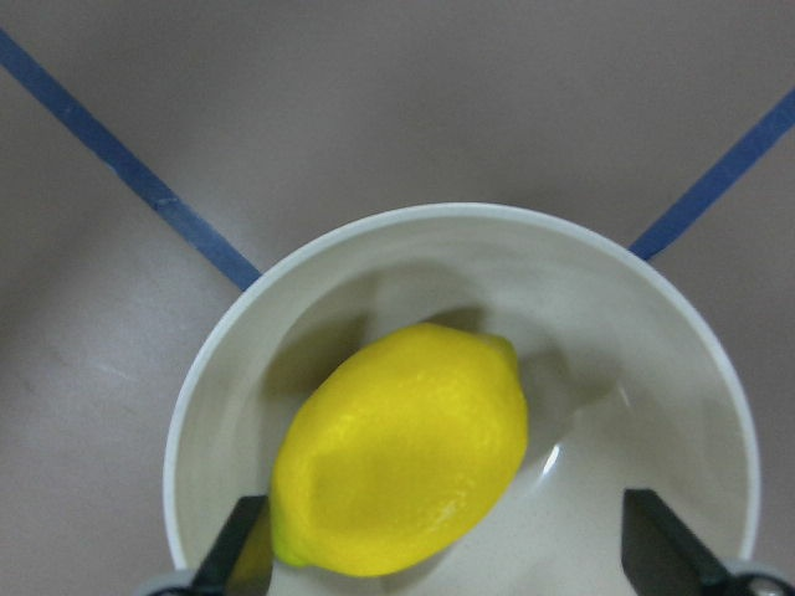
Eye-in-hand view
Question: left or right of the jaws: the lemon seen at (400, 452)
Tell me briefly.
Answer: Left.

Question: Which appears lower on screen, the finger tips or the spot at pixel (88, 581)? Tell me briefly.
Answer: In the shot, the spot at pixel (88, 581) appears lower than the finger tips.

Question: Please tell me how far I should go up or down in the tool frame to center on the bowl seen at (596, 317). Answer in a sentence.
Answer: You'd move 1.9 inches up.

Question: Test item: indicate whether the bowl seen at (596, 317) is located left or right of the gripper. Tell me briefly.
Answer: Easy: right.

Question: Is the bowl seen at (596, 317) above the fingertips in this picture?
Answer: Yes.

